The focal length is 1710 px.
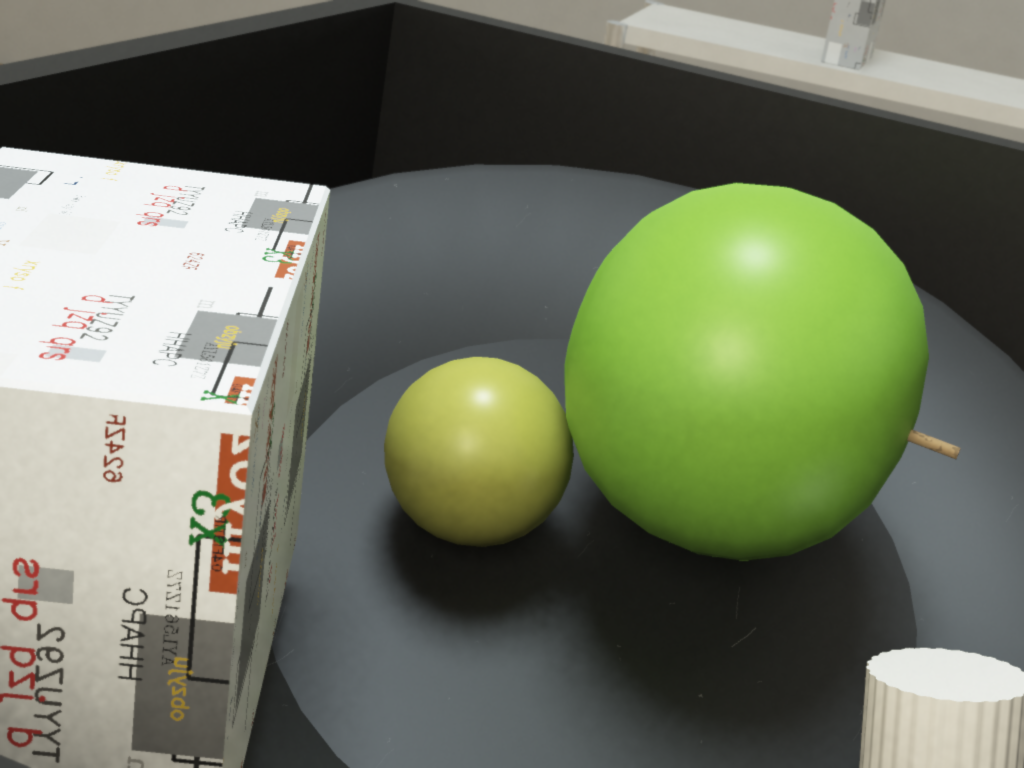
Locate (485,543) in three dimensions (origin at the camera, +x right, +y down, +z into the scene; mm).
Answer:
(-5, 33, 354)

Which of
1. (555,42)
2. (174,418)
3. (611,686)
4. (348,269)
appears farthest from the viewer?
(555,42)

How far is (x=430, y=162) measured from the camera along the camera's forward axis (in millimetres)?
538

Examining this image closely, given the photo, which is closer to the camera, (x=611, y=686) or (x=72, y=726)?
(x=72, y=726)

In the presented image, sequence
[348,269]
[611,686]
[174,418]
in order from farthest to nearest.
[348,269], [611,686], [174,418]

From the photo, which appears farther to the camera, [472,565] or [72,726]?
[472,565]

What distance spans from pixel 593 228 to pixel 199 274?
0.183 metres

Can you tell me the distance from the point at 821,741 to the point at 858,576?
0.148 feet

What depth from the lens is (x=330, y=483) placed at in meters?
0.375

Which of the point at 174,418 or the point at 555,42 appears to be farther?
the point at 555,42

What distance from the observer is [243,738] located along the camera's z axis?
0.266 metres

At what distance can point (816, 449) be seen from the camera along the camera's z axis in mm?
319

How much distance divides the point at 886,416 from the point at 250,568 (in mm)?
138

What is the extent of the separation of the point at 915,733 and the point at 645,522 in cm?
6.7

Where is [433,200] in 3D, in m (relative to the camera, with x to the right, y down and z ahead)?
(-0.020, -0.046, 0.429)

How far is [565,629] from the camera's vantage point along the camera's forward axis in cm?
35.6

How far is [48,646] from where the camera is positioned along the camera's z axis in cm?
22.6

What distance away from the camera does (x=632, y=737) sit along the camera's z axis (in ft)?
1.118

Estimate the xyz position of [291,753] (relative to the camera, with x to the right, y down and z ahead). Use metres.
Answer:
(-0.042, 0.070, 0.325)

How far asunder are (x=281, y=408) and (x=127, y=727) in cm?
5.8

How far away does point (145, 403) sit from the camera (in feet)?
0.705

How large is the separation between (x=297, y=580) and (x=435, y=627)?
0.100 ft

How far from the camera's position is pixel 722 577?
1.219 feet
